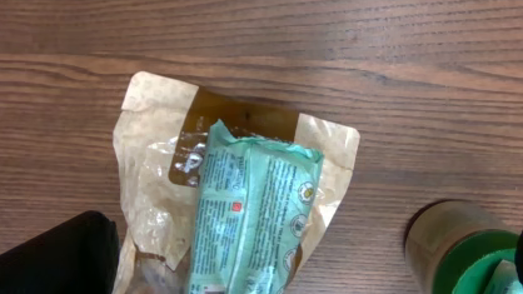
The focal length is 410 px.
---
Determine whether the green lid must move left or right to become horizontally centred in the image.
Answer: Left.
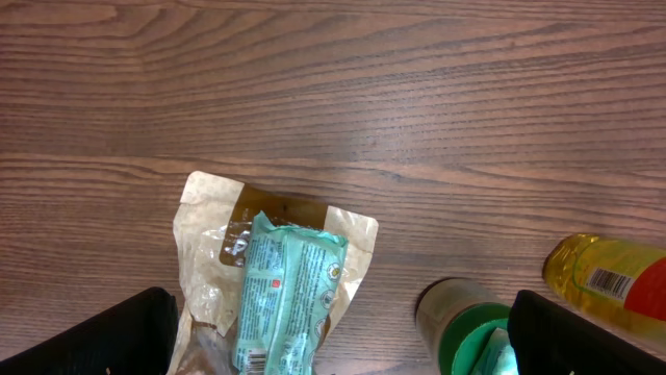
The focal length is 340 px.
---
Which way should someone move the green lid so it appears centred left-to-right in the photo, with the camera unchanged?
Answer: Left.
